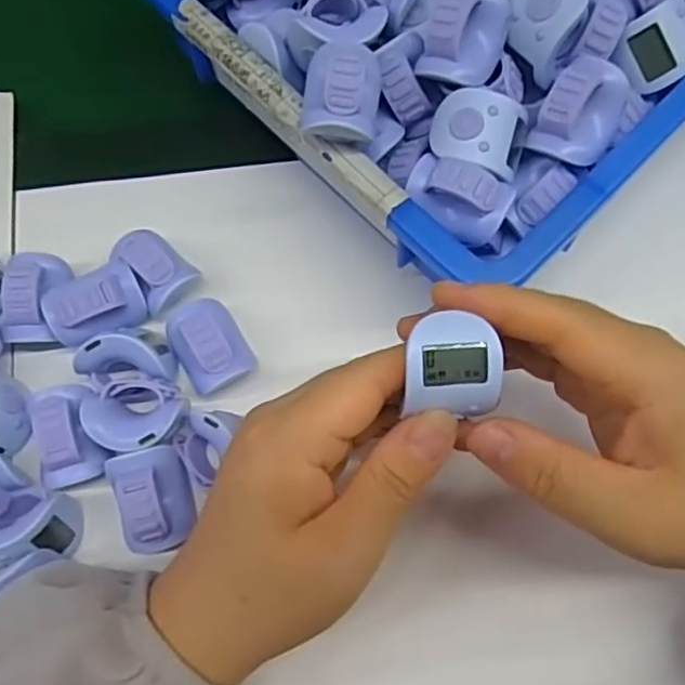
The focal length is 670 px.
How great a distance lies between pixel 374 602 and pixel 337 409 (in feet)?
0.372

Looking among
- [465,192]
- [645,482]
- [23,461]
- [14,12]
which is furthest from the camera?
[14,12]

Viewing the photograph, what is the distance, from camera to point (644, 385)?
0.663 feet

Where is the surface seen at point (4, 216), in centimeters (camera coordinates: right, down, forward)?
(-16.6, -6.2, 33.0)

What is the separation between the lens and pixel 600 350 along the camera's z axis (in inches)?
8.00

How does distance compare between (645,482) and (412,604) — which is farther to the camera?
(412,604)

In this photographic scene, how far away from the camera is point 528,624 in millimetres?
274

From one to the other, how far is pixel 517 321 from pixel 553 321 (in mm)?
11

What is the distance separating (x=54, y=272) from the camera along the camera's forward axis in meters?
0.304

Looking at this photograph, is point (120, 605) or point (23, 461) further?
point (23, 461)

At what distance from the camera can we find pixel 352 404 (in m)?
0.213

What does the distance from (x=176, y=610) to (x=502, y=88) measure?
0.763ft

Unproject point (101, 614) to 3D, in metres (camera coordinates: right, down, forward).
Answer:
(-0.076, 0.086, 0.212)

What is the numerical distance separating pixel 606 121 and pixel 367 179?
10.1 centimetres

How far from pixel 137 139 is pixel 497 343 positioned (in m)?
1.561

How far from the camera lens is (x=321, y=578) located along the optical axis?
0.650ft

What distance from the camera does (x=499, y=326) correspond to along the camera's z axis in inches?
8.34

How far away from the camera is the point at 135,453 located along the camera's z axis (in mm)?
266

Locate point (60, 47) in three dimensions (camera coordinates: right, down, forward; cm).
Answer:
(-60.4, -63.2, 143.8)

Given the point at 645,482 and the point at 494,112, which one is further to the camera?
the point at 494,112

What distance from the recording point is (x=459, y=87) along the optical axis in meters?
0.272

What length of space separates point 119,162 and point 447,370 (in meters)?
1.559

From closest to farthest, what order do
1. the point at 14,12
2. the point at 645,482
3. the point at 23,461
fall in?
the point at 645,482 → the point at 23,461 → the point at 14,12
